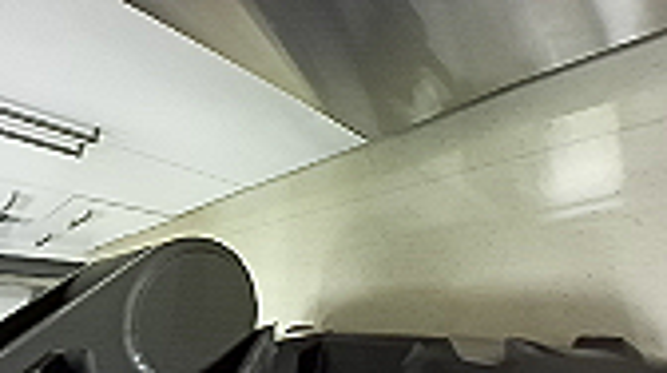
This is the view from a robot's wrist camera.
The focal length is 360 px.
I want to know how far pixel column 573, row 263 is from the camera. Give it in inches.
Depth: 24.0 inches.
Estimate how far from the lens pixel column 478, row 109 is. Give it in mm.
Somewhere near 770 millimetres.
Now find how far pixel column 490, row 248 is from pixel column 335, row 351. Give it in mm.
I get 355 millimetres.
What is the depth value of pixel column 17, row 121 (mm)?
The camera is 747 millimetres from pixel column 17, row 121.
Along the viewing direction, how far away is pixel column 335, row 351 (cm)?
Roughly 59.6 centimetres.
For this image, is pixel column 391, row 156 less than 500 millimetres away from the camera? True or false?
false
